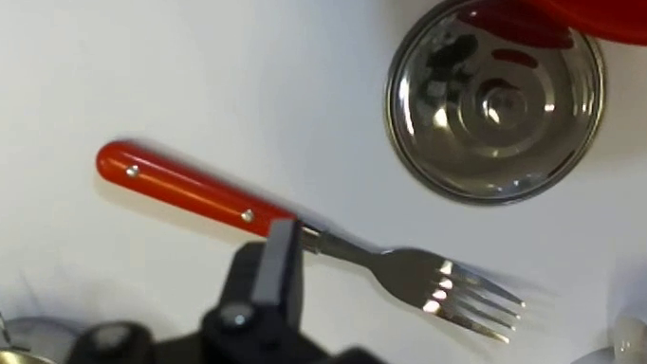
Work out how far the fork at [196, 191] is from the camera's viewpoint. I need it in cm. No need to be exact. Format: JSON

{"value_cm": 30}

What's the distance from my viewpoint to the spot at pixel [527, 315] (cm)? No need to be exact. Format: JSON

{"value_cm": 33}

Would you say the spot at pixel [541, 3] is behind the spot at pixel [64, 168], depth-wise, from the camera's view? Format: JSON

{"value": false}

